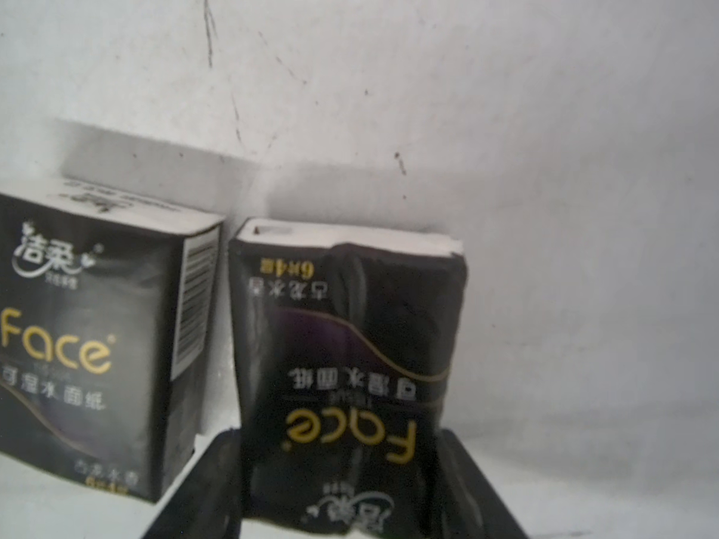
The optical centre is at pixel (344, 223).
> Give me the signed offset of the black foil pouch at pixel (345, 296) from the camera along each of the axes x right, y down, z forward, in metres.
0.001, 0.013, 0.076
